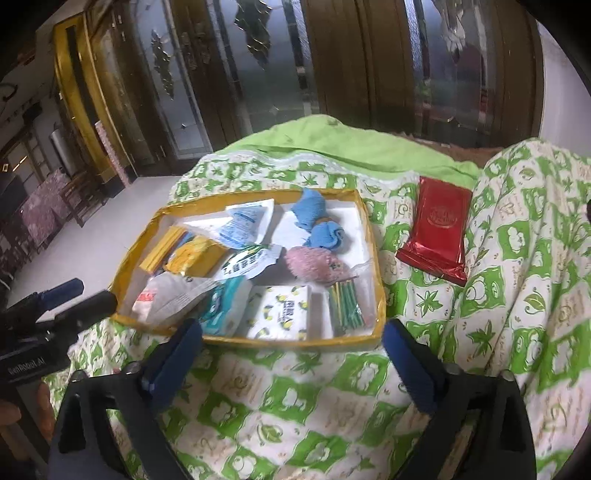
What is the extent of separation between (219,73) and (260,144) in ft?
3.317

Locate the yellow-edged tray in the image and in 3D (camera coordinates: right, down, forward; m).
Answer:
[259,340], at (-0.024, 0.062, 0.155)

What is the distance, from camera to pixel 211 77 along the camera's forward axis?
3.070 ft

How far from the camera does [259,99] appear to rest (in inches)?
38.04

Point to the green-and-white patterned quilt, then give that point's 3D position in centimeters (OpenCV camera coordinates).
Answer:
(296, 399), at (0.3, 11.7, 15.7)

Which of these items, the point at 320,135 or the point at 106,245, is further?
the point at 106,245

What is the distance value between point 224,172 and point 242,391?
35.5cm

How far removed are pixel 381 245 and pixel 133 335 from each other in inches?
12.48

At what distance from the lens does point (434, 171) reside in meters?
0.280

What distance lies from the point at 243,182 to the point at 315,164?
12.6cm

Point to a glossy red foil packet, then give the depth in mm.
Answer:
(436,236), 209 mm

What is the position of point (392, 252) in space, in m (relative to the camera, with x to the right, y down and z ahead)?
(0.112, -0.003, 0.236)

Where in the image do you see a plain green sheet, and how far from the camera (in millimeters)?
[332, 144], 361 millimeters

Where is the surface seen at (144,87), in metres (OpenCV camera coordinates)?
(-1.168, -1.320, 1.123)

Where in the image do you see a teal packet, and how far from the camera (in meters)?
(225, 303), 0.175 meters

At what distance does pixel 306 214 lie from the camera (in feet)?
0.815

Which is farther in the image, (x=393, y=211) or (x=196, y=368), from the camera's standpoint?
(x=393, y=211)

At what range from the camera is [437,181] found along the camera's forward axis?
0.265 m

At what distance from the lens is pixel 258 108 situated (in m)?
1.012

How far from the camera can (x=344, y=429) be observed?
13.3cm

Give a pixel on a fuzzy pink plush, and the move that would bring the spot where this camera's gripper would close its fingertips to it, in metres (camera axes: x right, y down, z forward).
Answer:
(314,264), offset (0.019, -0.028, 0.077)

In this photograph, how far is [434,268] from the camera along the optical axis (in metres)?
0.196

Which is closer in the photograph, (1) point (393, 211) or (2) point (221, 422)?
(2) point (221, 422)
